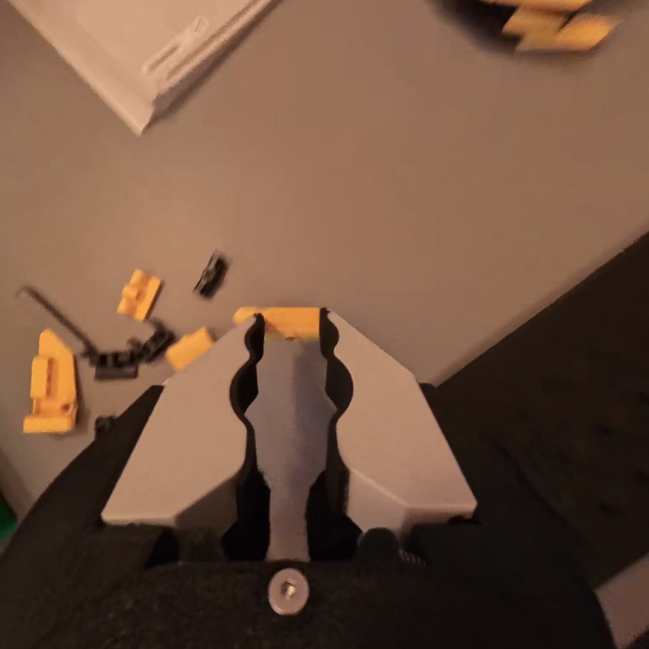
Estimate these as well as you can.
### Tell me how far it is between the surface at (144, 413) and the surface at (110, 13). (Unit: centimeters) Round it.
26 cm

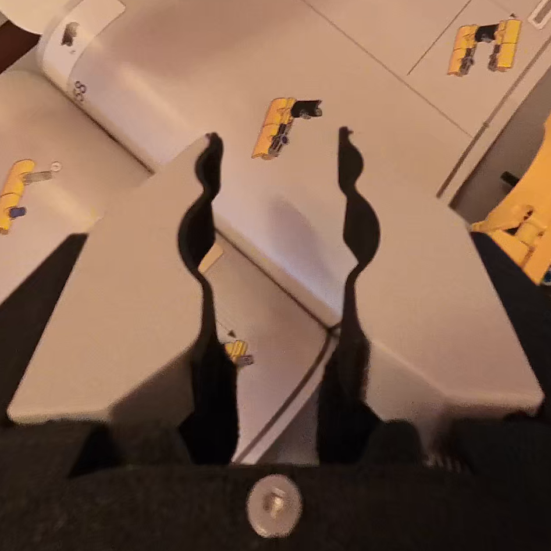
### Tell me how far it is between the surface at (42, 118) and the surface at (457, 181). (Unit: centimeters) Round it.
19 cm

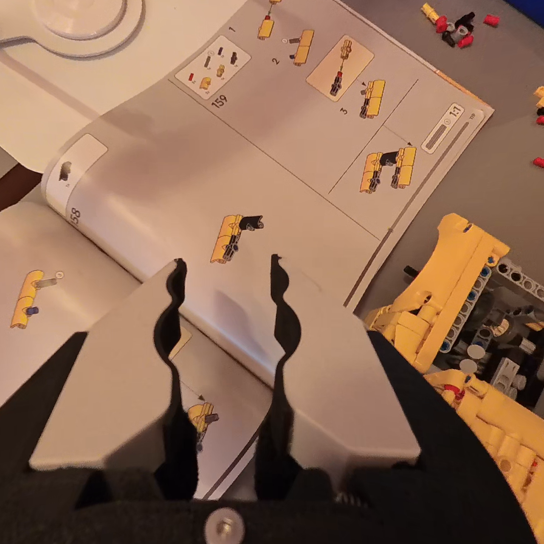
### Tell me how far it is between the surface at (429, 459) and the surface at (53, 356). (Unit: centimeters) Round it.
8 cm

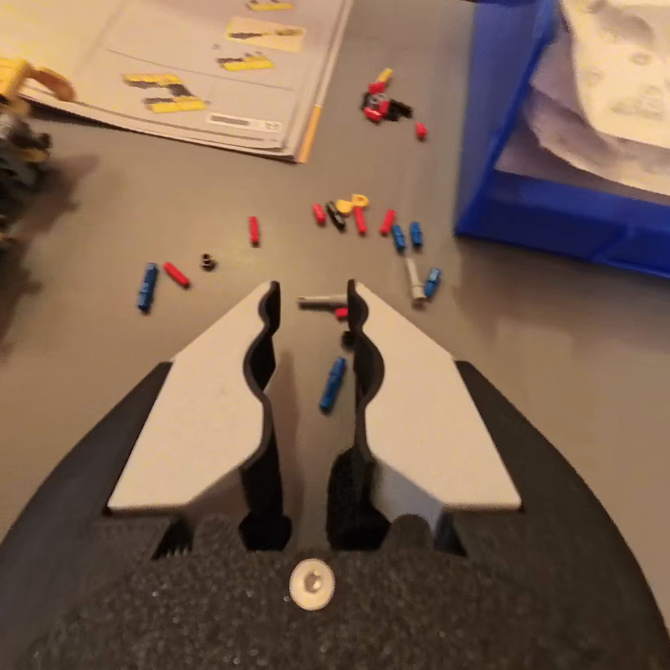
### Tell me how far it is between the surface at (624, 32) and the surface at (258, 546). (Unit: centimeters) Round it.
26 cm

